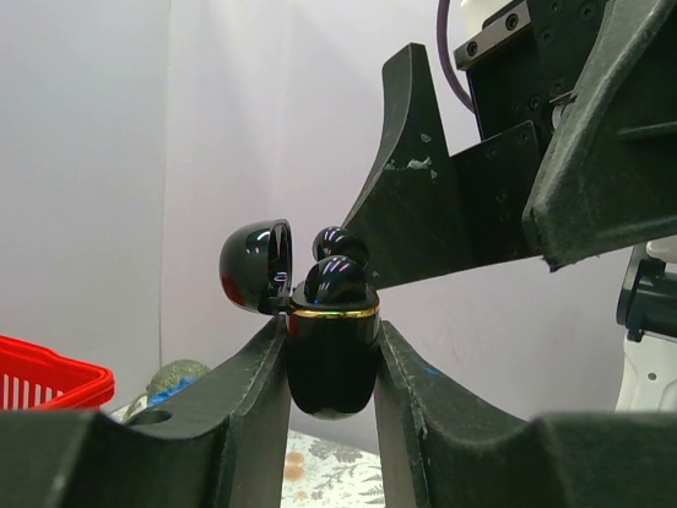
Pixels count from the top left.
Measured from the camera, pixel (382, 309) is 81.2 centimetres away.
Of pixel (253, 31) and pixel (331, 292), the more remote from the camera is pixel (253, 31).
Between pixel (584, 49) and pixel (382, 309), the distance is 67.2 centimetres.
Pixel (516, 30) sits 18.4 centimetres from the camera.
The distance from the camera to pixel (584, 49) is 16.0 centimetres.
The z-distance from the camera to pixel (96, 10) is 75.4 centimetres.
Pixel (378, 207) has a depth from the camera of 17.8 centimetres.
